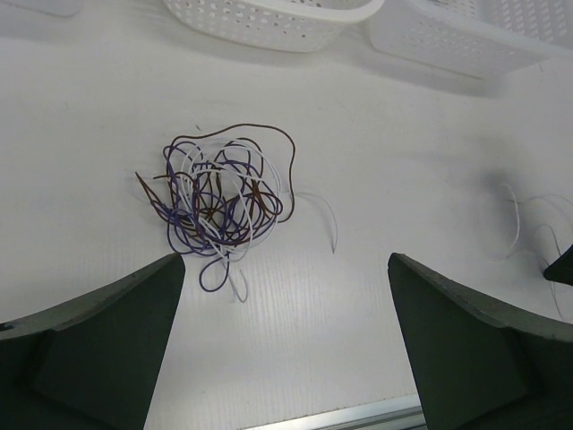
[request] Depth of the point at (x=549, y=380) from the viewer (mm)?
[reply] 56
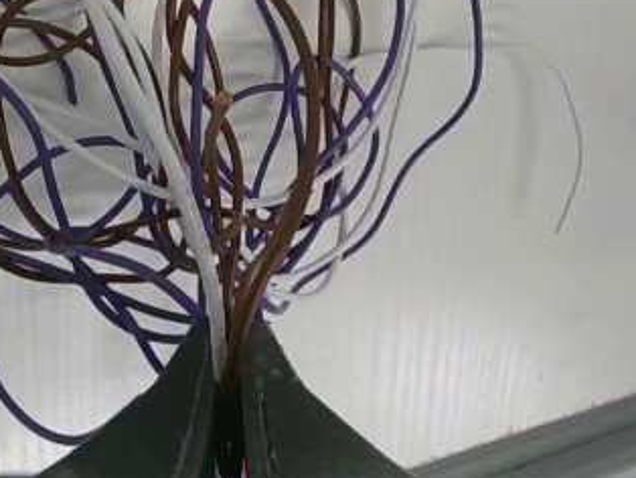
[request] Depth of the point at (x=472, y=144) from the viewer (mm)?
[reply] 246
